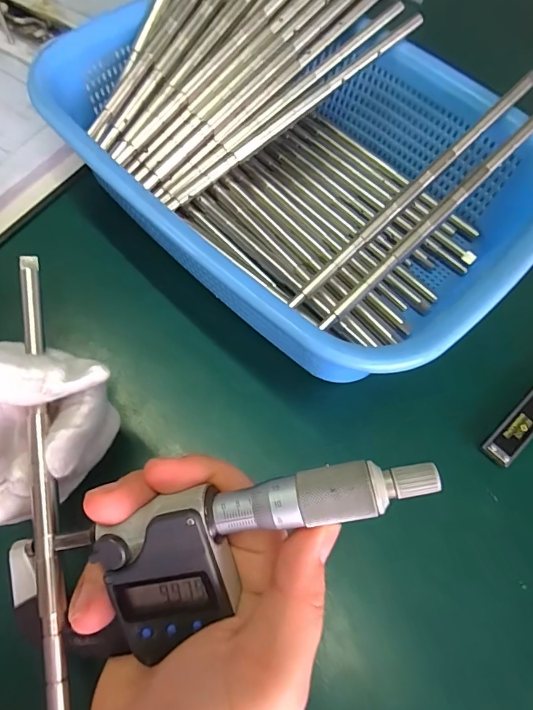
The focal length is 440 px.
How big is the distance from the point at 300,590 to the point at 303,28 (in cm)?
32.1

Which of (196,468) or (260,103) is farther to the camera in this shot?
(260,103)

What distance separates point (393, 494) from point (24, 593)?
5.74 inches

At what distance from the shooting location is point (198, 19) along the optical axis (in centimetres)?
28.2

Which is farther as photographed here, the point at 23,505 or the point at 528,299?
the point at 528,299

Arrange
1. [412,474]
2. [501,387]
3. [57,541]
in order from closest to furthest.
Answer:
[412,474] → [57,541] → [501,387]

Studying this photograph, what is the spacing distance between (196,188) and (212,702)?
0.26 meters

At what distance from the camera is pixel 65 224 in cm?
29.3

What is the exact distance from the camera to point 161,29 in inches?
10.92

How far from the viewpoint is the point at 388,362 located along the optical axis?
0.630 ft

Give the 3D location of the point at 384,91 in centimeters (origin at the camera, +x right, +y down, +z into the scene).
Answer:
(8.1, -18.1, 30.8)

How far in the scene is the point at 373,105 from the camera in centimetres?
32.0

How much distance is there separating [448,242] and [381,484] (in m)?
0.22

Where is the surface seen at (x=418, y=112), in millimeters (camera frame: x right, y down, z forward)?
(102, -162, 301)

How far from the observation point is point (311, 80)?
11.28 inches

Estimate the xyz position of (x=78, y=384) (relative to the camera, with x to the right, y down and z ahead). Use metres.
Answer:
(-0.075, 0.012, 0.171)

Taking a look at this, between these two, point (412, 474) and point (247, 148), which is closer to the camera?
point (412, 474)

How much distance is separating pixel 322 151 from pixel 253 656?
32.2 centimetres

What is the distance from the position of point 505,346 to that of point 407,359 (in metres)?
0.12

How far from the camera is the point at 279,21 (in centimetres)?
28.7

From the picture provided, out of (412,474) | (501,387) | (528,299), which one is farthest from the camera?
(528,299)

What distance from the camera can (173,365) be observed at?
27.6cm

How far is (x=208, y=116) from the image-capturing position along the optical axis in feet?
0.92
